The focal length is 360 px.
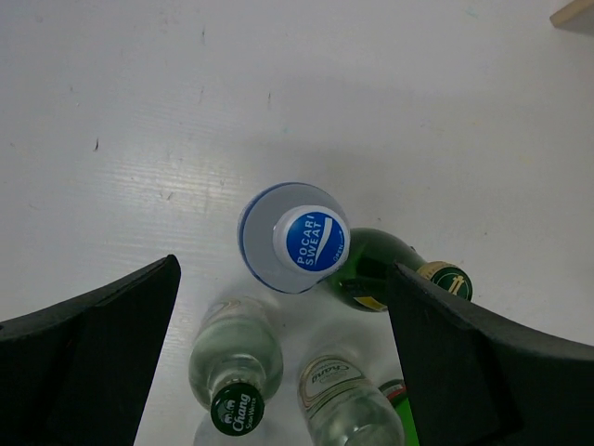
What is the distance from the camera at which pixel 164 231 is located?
0.34 m

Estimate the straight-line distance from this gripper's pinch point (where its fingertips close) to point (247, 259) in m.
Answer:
0.04

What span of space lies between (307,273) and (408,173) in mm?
265

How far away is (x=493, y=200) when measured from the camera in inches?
15.53

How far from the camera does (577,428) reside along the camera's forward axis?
0.05 m

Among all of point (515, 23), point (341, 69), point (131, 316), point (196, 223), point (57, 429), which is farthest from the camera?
point (515, 23)

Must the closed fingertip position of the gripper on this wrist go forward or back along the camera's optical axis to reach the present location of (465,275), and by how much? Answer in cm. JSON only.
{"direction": "forward", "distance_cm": 3.4}

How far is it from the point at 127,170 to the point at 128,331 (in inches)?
10.32

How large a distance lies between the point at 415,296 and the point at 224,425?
0.12 metres

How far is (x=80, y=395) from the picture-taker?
0.08 m

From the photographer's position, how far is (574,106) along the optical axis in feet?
1.36

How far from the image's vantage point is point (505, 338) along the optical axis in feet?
0.24

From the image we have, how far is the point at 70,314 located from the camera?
8.7 centimetres

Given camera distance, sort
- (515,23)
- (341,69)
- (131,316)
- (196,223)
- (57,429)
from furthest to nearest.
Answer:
(515,23) → (341,69) → (196,223) → (131,316) → (57,429)

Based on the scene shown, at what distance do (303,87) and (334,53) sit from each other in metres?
0.05

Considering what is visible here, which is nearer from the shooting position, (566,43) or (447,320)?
(447,320)

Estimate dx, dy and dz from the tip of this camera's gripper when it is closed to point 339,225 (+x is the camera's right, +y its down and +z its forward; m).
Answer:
(0.024, -0.018, 0.001)

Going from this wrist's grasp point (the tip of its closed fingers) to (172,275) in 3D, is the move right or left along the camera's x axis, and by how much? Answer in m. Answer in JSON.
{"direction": "left", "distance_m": 0.043}

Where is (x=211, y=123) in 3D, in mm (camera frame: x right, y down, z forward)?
(-81, -98, 346)

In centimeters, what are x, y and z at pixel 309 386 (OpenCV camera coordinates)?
(1.2, 13.7, 31.0)

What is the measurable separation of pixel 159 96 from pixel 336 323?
0.28 metres

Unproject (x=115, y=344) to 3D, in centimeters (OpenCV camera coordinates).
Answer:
(-5.0, 3.3, 9.9)

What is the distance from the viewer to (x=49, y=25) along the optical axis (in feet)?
1.06

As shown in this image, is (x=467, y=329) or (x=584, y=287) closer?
(x=467, y=329)

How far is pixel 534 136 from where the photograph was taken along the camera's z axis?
405 millimetres

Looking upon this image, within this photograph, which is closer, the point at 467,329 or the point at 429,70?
the point at 467,329

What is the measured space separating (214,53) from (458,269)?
11.69 inches
